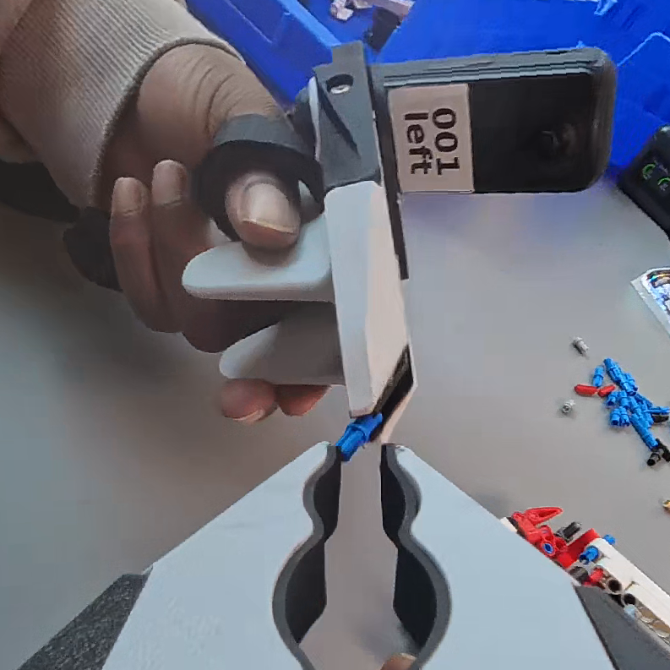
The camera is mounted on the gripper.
Operator: 4.6 in — is point (203,91) closer than that to the camera? Yes or no?
Robot: no
Operator: 7 in — is point (601,338) closer than that to the camera? Yes or no?
Robot: no
Operator: 4 in — is point (296,403) closer than that to the camera? Yes or no?
Robot: no
Operator: 10 in — is point (302,53) closer than that to the camera? Yes or no?
Robot: no
Operator: 7 in — is point (63,645) closer than that to the camera? Yes or no?
Robot: yes
Operator: 20 in — is point (541,362) closer than that to the camera? Yes or no?
Robot: yes
